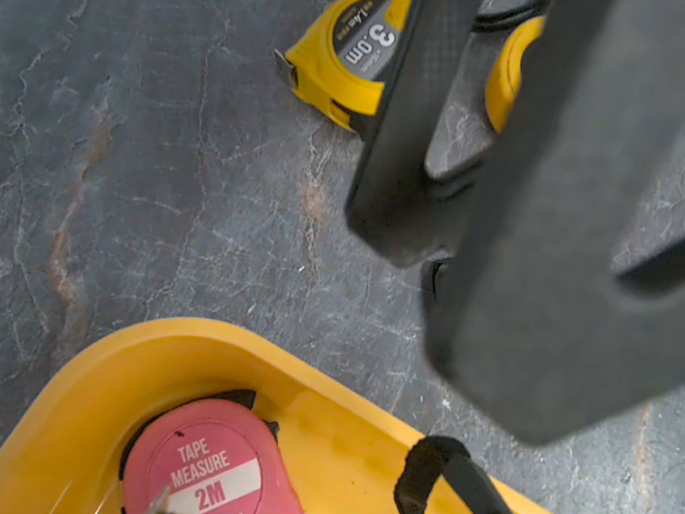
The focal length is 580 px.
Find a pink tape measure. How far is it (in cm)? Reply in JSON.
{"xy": [205, 453], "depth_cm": 21.2}
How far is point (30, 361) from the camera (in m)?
0.237
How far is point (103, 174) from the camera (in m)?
0.257
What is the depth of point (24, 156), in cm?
25.5
